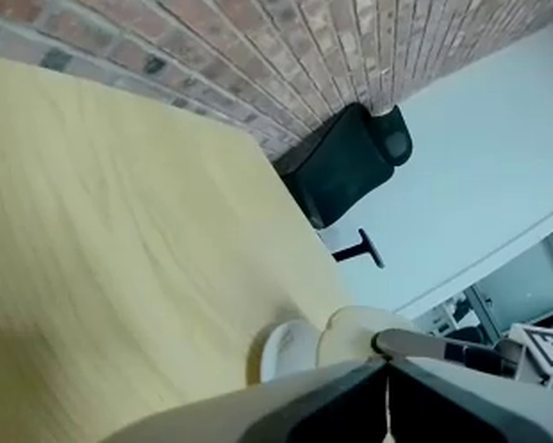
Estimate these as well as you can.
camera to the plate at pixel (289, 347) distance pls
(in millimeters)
246 millimeters
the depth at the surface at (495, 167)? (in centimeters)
116.1 centimeters
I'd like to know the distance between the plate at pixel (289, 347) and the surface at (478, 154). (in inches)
60.7 inches
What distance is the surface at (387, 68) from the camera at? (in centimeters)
88.7 centimeters
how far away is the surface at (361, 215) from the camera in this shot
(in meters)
1.503 meters
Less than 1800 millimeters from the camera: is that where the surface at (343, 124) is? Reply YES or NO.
YES
